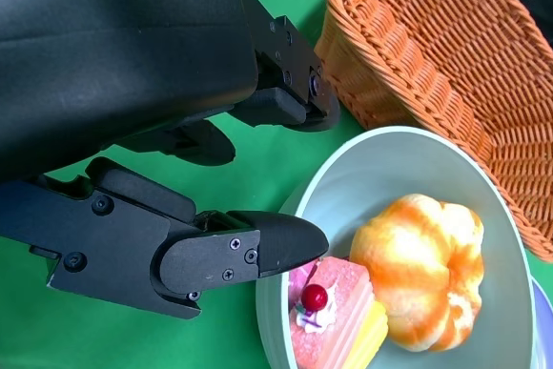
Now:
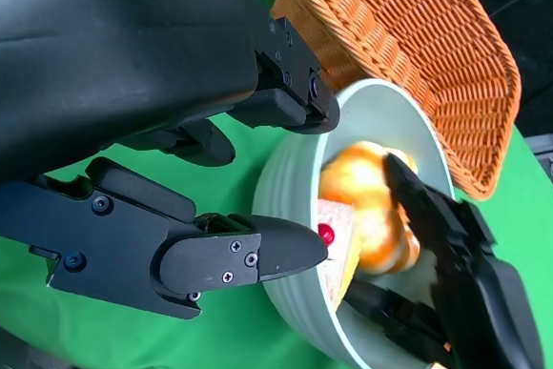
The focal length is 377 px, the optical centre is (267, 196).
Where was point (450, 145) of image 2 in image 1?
[511, 195]
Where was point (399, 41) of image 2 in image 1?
[451, 79]
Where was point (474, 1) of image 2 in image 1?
[538, 36]
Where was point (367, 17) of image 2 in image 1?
[415, 55]
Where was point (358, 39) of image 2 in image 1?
[409, 86]
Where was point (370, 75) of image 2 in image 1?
[423, 125]
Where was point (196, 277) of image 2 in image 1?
on the gripper
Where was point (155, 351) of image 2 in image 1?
out of view
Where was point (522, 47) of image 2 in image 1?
out of view
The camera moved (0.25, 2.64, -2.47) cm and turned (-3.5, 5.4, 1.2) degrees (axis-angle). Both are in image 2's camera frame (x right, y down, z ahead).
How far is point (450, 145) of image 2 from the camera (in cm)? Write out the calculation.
Match in image 1: (511, 195)
Lens distortion: small
Corrected for the turn = (511, 195) rotated by (3.5, -5.4, -1.2) degrees = (464, 168)
Disparity in y = 168 - 145 = 23 px
Pixels from centre = 168 - 196 = -28 px
Depth = (focal length * move down - pixels from centre * move ahead) / disparity = (377 * 2.64 - (-28) * (-2.47)) / 23 = (995.28 - 69.16) / 23 = 926.12 / 23 = 40.3 cm
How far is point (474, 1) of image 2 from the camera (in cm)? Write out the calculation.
Match in image 1: (538, 36)
Lens distortion: too large to triangulate
Depth by eye ~ 39.0 cm
